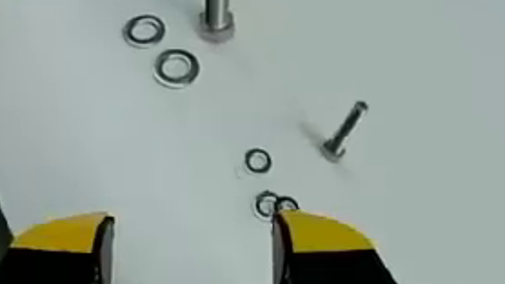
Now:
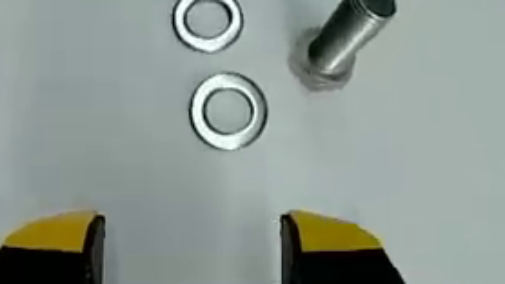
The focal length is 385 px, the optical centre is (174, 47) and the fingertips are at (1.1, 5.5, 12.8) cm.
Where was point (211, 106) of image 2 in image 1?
[164, 69]
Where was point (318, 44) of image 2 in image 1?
[207, 15]
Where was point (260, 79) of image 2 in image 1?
[186, 48]
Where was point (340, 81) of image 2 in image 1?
[230, 29]
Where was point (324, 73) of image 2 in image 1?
[219, 28]
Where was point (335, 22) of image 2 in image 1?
out of view
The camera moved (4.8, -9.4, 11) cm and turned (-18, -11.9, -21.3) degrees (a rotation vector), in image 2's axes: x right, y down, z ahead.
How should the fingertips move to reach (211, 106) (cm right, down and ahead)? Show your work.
Match in image 1: (164, 69)
Lens distortion: small
Corrected for the turn = (164, 69) rotated by (18, 11.9, 21.3) degrees = (260, -42)
Disparity in y = -42 - 106 = -148 px
Pixels from centre = -42 - 47 = -89 px
Depth = (focal length * move down - pixels from centre * move ahead) / disparity = (385 * (-9.4) - (-89) * 11) / (-148) = (-3619 - (-979)) / (-148) = -2640 / (-148) = 17.8 cm
Right of the camera = (x - centre x) * depth / focal length = (211 - 174) * 17.8 / 385 = 1.7 cm
Down from the camera = (y - centre y) * depth / focal length = (106 - 47) * 17.8 / 385 = 2.7 cm
From the fingertips = (right, down, depth) - fingertips = (1.7, 2.7, 17.8) - (1.1, 5.5, 12.8) = (0.6, -2.8, 5.0) cm
Between the fingers? no
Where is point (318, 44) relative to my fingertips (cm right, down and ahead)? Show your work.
Match in image 1: (207, 15)
Lens distortion: small
Corrected for the turn = (207, 15) rotated by (18, 11.9, 21.3) degrees = (330, -84)
Disparity in y = -84 - 44 = -128 px
Pixels from centre = -84 - 47 = -131 px
Depth = (focal length * move down - pixels from centre * move ahead) / disparity = (385 * (-9.4) - (-131) * 11) / (-128) = (-3619 - (-1441)) / (-128) = -2178 / (-128) = 17.0 cm
Right of the camera: about 6.7 cm
Down from the camera: about -0.2 cm
From the fingertips = (right, down, depth) - fingertips = (6.7, -0.2, 17.0) - (1.1, 5.5, 12.8) = (5.6, -5.7, 4.2) cm
Between the fingers? no
